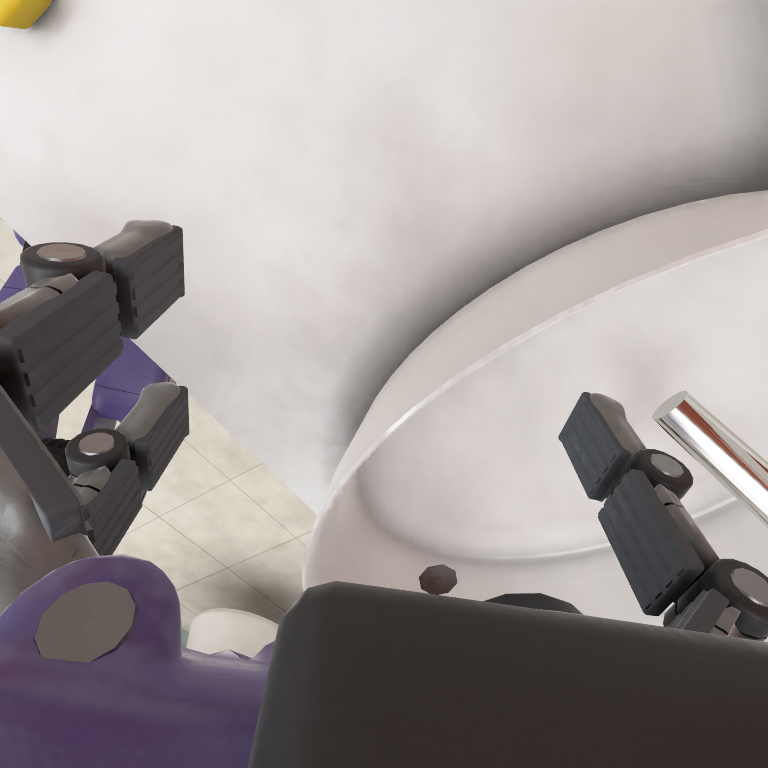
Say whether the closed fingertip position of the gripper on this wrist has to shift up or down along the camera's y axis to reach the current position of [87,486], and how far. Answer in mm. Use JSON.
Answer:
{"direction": "down", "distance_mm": 27}

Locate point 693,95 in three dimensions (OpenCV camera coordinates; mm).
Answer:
(221, -206, 333)

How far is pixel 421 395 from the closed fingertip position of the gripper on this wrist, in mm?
157

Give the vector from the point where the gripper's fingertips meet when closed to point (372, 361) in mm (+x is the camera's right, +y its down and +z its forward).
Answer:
(-12, -21, 307)

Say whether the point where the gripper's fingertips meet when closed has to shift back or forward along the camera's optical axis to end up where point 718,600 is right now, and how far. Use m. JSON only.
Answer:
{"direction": "back", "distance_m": 0.060}

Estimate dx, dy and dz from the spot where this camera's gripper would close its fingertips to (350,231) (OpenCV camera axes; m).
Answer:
(-0.029, -0.126, 0.237)

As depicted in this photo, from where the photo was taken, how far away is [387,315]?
433 mm

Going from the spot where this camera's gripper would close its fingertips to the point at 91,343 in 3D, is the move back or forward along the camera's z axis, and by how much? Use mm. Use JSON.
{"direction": "back", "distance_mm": 60}

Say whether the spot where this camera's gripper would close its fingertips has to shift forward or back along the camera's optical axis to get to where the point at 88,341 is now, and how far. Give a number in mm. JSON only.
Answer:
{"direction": "back", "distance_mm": 61}

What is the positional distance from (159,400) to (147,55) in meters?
0.31

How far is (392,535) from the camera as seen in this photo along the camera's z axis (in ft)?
1.91

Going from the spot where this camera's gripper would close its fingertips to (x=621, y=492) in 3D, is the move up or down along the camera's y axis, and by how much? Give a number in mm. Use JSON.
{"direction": "down", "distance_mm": 31}

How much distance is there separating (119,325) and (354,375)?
36.9 cm

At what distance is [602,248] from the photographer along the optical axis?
1.051 ft

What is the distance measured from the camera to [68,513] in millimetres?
52

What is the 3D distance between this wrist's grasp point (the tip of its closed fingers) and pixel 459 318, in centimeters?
24.6

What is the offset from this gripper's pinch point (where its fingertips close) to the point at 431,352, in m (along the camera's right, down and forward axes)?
(0.037, -0.023, 0.211)

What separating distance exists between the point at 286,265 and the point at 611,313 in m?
0.29

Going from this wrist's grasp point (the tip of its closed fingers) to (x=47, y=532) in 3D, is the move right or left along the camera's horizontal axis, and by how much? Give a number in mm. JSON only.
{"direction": "left", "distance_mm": 38}

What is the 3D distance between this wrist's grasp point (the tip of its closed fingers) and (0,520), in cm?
11.2
